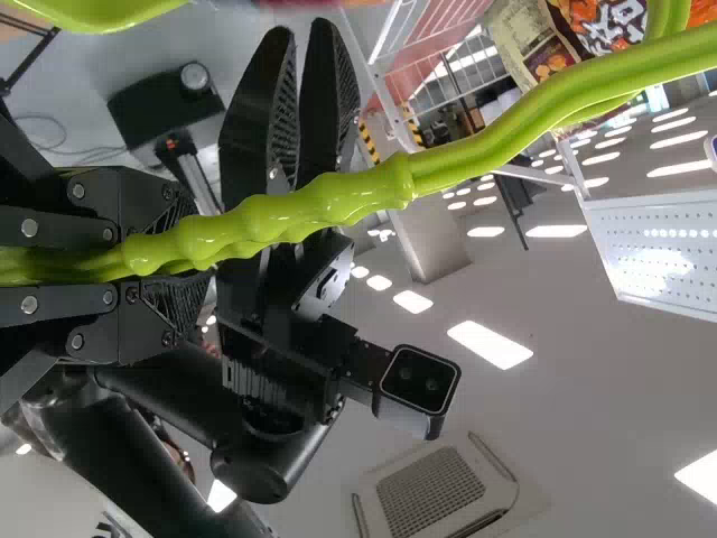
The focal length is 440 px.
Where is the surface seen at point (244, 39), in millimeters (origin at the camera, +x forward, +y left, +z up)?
(2326, 601, 1198)

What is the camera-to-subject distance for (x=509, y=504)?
75.10 inches

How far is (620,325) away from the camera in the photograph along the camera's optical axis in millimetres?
2803

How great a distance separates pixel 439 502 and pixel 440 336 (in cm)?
179.6

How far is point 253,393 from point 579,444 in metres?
2.22

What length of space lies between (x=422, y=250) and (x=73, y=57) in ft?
13.37

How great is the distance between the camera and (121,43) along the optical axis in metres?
1.95

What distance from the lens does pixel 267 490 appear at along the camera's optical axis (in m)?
0.37

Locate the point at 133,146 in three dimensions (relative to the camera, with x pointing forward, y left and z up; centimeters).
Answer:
(230.6, 118.1, 62.5)

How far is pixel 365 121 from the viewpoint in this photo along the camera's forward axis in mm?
5338

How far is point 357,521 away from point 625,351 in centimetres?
179.8

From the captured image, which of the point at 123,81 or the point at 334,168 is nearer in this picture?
the point at 334,168

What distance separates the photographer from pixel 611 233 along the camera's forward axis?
2.246 ft

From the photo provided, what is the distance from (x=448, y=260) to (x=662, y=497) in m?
3.85

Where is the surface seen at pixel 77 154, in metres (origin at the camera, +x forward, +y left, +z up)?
(2.752, 1.767, 0.699)

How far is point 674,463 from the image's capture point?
5.904 ft

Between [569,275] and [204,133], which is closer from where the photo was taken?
[204,133]

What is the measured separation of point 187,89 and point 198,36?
0.29 metres

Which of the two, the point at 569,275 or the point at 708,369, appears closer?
the point at 708,369

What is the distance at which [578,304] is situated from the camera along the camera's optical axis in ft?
10.70

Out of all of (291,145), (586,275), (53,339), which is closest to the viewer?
(53,339)

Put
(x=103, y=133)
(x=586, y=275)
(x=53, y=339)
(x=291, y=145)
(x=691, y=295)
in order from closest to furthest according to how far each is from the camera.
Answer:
1. (x=53, y=339)
2. (x=291, y=145)
3. (x=691, y=295)
4. (x=103, y=133)
5. (x=586, y=275)

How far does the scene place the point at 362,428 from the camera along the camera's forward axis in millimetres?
3026
